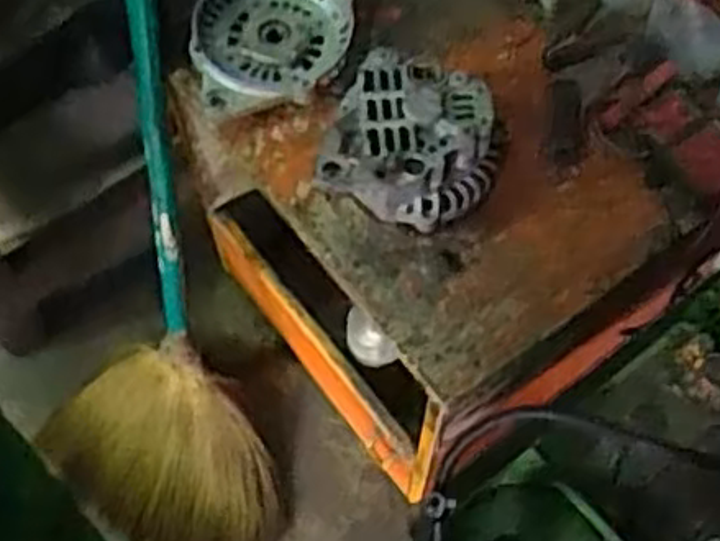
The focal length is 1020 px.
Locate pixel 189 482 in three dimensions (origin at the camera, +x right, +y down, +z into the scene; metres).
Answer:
(-0.206, 0.258, 1.233)

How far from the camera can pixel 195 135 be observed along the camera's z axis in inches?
41.84

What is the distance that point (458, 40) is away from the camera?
38.45 inches

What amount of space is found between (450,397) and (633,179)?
0.831 feet

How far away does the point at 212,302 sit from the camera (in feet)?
4.425

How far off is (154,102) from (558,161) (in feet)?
1.231

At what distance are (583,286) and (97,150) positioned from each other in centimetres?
69.0

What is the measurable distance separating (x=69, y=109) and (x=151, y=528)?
0.514 meters

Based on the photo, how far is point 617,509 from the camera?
678 mm

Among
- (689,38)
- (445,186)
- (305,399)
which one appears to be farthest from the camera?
(305,399)

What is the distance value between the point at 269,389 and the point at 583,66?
626mm

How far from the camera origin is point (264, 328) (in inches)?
52.98

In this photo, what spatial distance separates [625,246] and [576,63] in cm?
18.2

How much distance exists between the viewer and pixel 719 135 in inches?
34.62

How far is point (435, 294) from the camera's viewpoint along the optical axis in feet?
2.817

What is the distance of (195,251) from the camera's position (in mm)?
1369

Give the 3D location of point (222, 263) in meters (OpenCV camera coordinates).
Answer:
(-0.174, -0.008, 1.311)

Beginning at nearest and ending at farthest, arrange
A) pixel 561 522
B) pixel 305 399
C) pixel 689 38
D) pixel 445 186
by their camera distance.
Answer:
1. pixel 561 522
2. pixel 445 186
3. pixel 689 38
4. pixel 305 399

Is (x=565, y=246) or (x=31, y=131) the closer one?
(x=565, y=246)

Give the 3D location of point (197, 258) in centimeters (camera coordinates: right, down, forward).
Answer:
(-21.4, -1.5, 137.0)

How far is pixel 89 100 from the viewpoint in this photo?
1245 mm

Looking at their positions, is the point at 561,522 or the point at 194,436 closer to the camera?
the point at 561,522

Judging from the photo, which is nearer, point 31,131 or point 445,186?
point 445,186
